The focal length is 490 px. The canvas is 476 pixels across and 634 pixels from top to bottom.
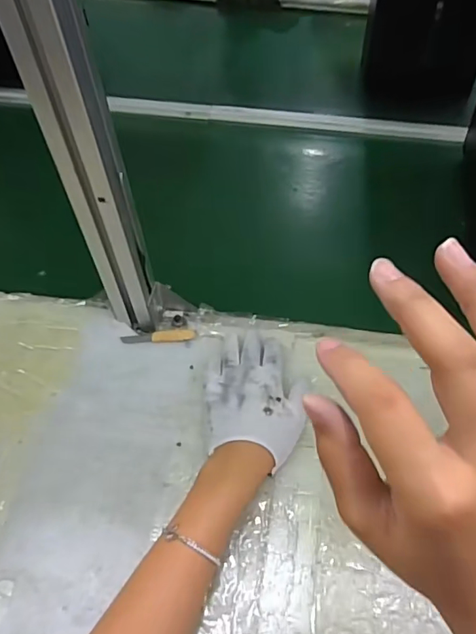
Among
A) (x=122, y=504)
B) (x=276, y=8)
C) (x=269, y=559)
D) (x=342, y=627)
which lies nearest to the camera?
(x=342, y=627)

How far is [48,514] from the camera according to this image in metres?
0.45

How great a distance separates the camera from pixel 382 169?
80.3 cm

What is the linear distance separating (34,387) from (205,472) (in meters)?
0.23

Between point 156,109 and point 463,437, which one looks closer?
point 463,437

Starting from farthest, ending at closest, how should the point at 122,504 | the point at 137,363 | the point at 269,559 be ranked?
the point at 137,363 > the point at 122,504 > the point at 269,559

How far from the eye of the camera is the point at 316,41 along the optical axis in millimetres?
1144

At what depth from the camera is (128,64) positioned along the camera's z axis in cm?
124.1

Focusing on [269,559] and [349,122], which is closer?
[269,559]

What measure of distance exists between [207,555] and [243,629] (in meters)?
0.07

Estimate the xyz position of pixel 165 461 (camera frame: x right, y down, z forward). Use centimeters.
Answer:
(-7.1, 14.3, 47.9)

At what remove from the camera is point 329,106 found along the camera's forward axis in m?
1.20

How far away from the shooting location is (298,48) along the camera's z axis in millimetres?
1165

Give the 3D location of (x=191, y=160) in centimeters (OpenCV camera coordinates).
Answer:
(-7.4, -25.3, 85.0)

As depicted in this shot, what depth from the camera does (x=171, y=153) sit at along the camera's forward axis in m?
0.84

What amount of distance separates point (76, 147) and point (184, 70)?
3.102ft

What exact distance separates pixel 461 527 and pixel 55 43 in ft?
1.20

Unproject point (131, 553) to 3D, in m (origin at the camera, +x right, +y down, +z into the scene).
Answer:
(-0.095, 0.212, 0.427)

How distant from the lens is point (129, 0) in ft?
3.86

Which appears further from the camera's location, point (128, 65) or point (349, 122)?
point (128, 65)

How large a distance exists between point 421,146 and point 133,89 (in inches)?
30.37

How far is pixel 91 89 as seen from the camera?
38.6 cm

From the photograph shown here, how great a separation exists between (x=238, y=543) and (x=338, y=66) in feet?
3.54
